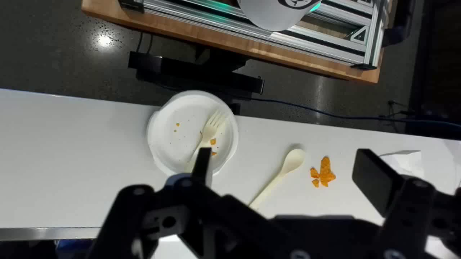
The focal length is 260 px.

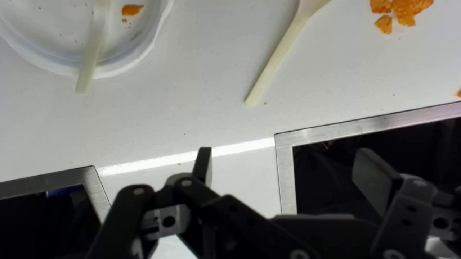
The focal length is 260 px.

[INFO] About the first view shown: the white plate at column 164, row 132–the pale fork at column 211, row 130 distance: 3.1 in
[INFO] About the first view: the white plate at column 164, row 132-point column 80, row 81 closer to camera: the white plate at column 164, row 132
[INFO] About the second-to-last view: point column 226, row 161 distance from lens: 17.9 in
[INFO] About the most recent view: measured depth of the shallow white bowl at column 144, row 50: 8.5 in
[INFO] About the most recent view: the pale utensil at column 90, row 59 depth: 8.4 in
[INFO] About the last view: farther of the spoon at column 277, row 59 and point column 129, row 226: the spoon at column 277, row 59
